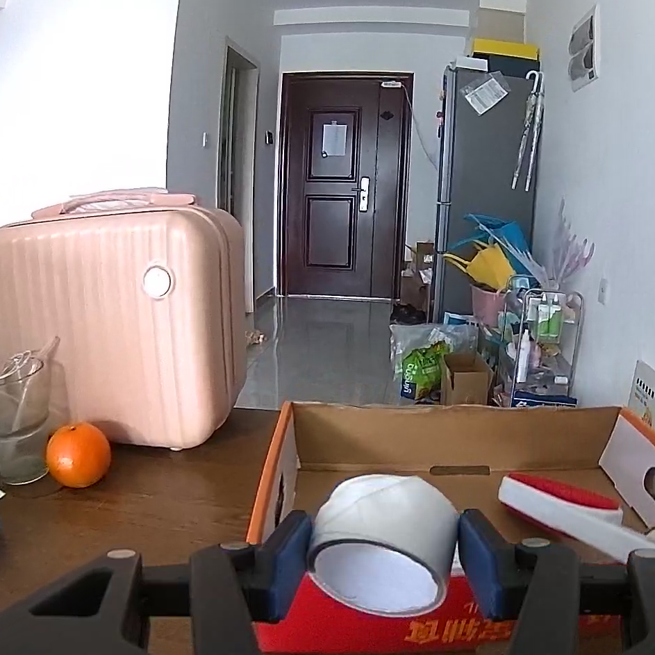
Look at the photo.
Input: I'd like to know the width of the grey tape roll near column 383, row 534.
Output: approximately 3.9 centimetres
Input: What's the camera's distance to the grey tape roll near column 383, row 534?
Output: approximately 13.2 centimetres
Input: Distance of the pink suitcase near column 133, row 277 from the lens?
Output: approximately 41.5 centimetres
